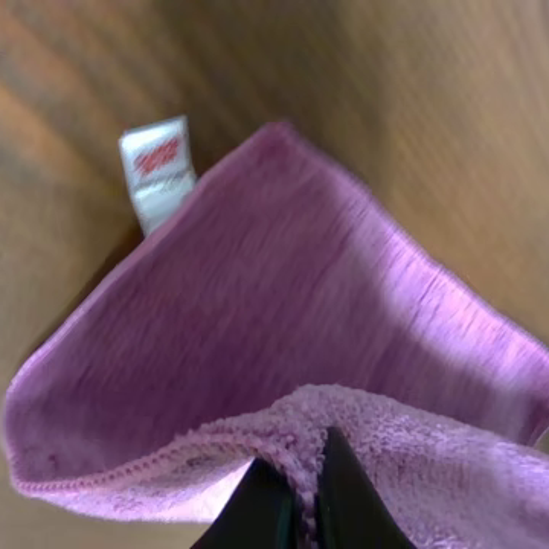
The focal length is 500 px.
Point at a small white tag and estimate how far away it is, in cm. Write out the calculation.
Pixel: (154, 147)
Opposite edges: (151, 126), (170, 215)
Apparent span = sqrt((170 - 151)**2 + (215 - 126)**2) = 91 px
Real span ~ 3.0 cm
Distance = focal length * real span / apparent span = 500 * 3.0 / 91 = 16.5 cm
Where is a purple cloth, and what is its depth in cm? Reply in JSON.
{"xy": [279, 295], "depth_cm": 19.6}
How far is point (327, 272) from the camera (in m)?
0.208
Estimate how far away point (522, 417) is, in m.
0.316
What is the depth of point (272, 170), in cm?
18.5
